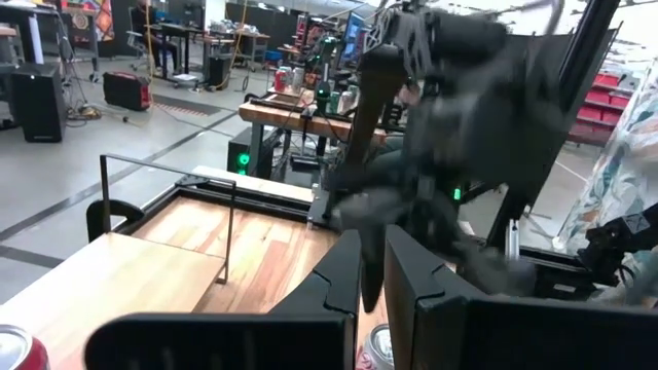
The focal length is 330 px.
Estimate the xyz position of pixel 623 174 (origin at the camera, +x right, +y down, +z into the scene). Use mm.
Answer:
(1755, -81, 1975)

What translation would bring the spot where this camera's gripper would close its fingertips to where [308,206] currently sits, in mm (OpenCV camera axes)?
(-63, 25, 689)

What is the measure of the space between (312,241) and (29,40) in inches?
165.79

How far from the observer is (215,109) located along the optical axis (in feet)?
16.026

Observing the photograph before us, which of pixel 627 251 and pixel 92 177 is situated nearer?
pixel 627 251

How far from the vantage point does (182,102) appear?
4966mm

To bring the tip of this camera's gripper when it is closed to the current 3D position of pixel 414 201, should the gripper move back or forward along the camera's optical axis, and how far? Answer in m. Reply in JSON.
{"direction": "forward", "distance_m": 0.149}

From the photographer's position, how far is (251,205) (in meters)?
0.769

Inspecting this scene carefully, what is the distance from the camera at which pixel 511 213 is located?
0.706m

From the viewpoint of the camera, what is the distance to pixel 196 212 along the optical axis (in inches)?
28.41

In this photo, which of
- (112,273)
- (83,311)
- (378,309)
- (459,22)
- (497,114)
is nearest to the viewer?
(497,114)

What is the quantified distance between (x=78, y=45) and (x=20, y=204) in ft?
12.688

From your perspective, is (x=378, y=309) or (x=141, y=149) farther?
(x=141, y=149)

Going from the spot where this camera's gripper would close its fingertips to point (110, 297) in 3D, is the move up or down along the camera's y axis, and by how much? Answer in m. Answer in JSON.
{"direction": "down", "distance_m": 0.120}

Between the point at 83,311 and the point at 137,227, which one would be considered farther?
the point at 137,227

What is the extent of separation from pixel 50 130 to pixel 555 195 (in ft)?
16.579

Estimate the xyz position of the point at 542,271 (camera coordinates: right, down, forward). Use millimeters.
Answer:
(473, 189, 739)

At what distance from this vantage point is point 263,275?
57.6cm

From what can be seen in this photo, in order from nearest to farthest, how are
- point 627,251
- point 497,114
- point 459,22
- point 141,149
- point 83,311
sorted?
point 497,114, point 459,22, point 83,311, point 627,251, point 141,149

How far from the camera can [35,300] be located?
1.282ft

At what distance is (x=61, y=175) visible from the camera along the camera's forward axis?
8.124ft

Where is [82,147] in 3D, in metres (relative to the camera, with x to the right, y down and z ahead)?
(-2.256, -0.365, 2.994)

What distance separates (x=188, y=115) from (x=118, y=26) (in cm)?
194.2

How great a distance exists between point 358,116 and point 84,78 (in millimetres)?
5557

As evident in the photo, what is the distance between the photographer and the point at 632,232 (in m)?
0.676

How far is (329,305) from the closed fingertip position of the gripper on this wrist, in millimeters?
51

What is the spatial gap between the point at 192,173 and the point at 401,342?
88.2 centimetres
